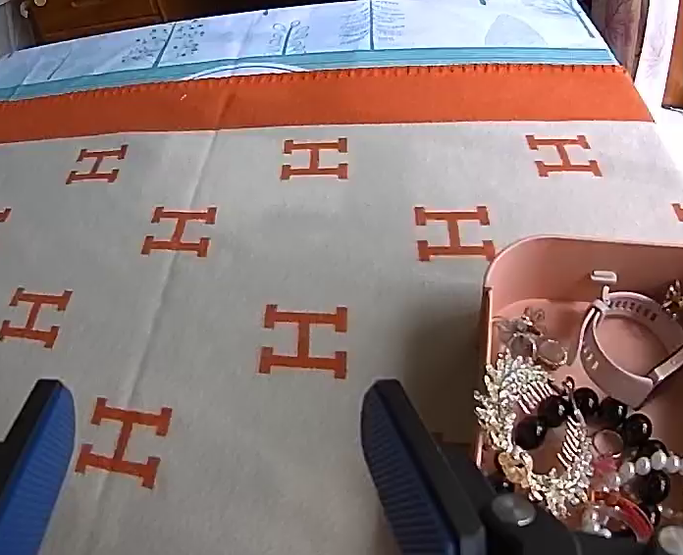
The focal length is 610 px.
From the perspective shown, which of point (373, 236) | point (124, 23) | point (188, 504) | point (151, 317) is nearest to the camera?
point (188, 504)

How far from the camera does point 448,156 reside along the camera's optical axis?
400 millimetres

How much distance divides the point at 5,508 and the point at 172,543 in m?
0.197

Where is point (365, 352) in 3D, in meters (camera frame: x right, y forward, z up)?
(0.013, 0.309, -0.038)

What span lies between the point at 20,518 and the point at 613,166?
1.305 ft

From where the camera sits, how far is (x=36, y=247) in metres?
0.381

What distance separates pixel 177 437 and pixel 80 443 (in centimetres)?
5.3

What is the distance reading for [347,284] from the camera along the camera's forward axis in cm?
33.7

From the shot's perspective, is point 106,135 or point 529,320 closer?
point 529,320

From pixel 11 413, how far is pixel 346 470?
0.620 ft

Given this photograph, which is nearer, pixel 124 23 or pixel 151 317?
pixel 151 317

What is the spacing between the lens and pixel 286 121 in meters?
0.445

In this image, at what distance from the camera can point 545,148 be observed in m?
0.395

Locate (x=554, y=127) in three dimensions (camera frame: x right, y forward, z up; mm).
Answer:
(159, 409, 104)

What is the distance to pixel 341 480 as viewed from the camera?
0.867 ft

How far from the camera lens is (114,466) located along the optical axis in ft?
0.900

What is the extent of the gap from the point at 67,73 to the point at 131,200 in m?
0.257

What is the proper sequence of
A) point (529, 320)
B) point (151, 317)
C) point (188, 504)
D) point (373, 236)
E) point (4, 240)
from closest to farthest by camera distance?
point (188, 504) → point (529, 320) → point (151, 317) → point (373, 236) → point (4, 240)

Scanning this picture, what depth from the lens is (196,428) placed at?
28.7 cm

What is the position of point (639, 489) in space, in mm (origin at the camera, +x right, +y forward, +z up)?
(134, 230, -93)

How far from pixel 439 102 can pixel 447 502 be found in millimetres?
396

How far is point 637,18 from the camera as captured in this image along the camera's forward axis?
0.689 metres

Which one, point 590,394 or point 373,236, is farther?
point 373,236
